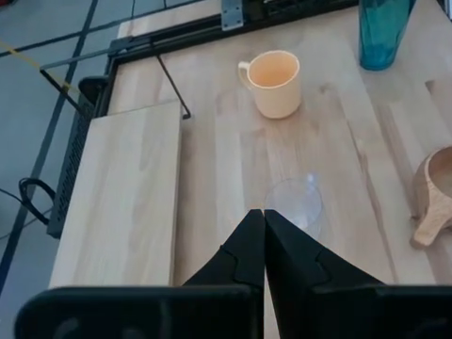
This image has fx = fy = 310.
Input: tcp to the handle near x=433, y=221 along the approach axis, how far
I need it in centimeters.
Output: 21.1
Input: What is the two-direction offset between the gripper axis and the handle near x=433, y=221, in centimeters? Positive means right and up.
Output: 21.5, -11.6
